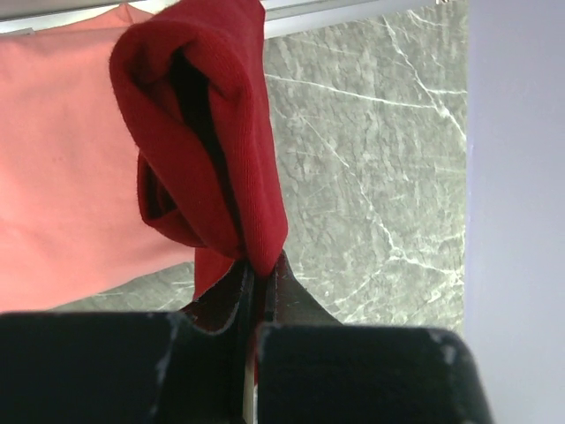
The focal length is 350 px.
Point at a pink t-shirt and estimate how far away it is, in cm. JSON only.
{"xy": [75, 238], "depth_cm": 29.3}
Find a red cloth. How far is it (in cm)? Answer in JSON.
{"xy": [187, 75], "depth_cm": 10.3}
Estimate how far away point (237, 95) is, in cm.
9.6
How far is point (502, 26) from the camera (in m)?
0.414
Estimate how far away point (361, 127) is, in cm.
41.8
